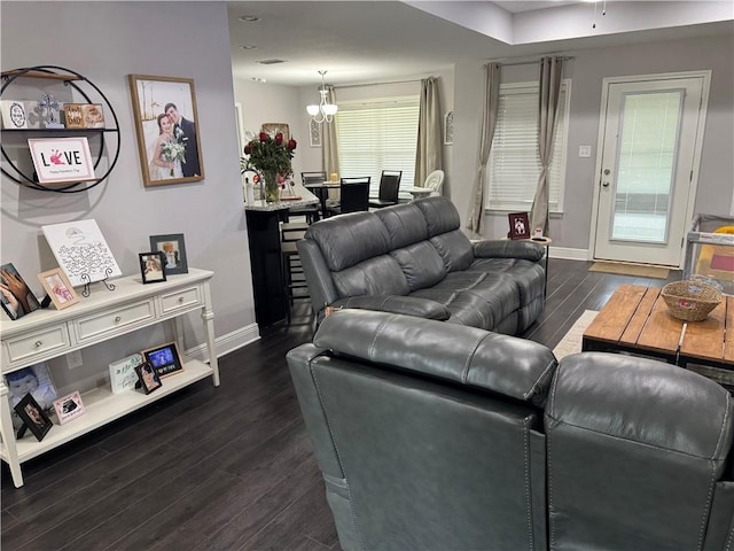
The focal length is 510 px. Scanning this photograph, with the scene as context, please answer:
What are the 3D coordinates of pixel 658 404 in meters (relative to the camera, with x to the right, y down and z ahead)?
(0.58, 0.26, 1.01)

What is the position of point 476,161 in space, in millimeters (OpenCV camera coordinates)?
(1437, -1497, 6652)

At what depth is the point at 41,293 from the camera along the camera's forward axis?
8.48 feet

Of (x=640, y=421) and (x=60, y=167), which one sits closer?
(x=640, y=421)

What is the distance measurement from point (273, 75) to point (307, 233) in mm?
5022

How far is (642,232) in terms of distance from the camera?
5820 millimetres

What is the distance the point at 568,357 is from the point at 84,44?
111 inches

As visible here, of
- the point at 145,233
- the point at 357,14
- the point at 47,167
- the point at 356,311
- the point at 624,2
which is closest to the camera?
the point at 356,311

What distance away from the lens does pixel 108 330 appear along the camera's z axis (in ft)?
8.38

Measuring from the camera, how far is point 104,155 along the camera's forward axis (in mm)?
2809

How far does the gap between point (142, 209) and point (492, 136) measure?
15.3 feet

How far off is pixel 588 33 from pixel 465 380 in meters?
4.94

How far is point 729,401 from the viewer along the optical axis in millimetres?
1015

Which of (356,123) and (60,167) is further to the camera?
(356,123)

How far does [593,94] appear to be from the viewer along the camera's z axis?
18.8ft

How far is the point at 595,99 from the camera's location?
5.73m

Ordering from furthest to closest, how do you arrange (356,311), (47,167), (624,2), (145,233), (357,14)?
(624,2)
(357,14)
(145,233)
(47,167)
(356,311)

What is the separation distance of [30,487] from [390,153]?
7021mm

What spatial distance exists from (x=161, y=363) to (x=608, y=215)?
16.9 feet

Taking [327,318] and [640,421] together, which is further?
[327,318]

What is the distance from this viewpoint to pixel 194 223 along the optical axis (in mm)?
3391

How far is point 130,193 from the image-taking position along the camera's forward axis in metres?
2.97

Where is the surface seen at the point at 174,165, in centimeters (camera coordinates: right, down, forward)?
(-121, -69, 321)
